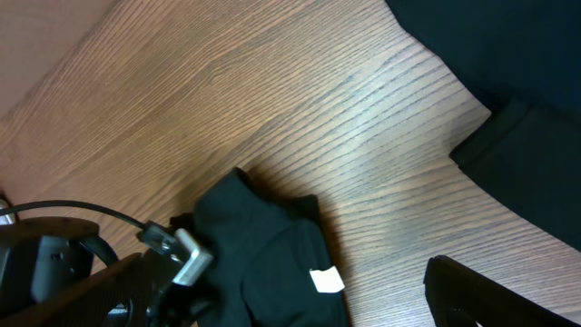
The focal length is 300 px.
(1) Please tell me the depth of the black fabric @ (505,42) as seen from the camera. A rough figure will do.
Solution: ~25 cm
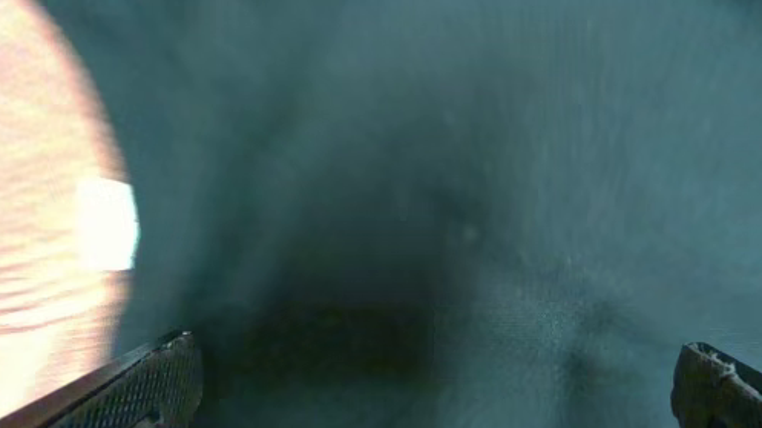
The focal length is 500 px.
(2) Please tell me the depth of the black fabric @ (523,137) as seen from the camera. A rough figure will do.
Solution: ~15 cm
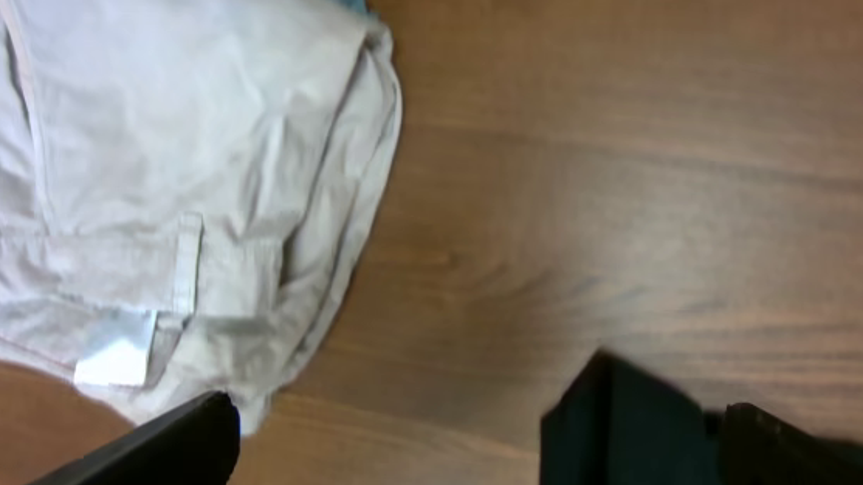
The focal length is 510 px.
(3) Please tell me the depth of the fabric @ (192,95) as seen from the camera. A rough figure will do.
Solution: ~28 cm
